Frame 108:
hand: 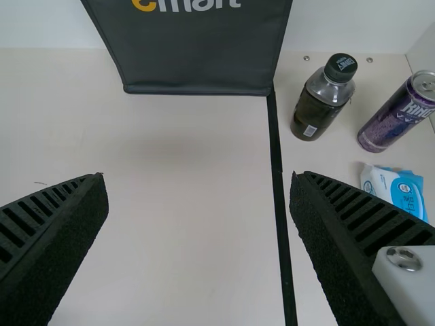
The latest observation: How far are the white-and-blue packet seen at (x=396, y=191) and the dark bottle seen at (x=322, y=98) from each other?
19.1 cm.
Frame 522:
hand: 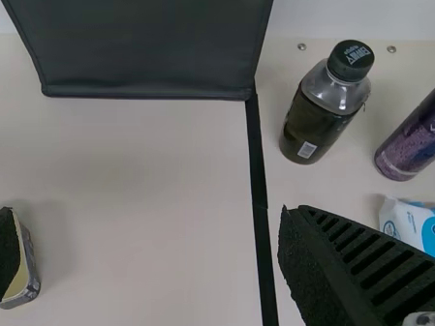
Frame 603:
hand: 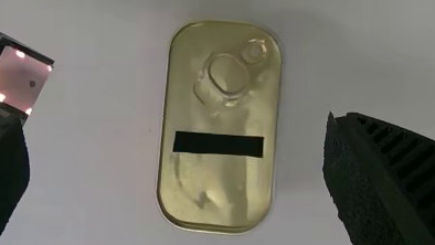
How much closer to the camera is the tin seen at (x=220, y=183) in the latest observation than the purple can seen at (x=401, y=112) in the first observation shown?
13.9 cm.
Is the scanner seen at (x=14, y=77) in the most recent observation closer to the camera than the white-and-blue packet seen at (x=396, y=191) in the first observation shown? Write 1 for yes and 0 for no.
1
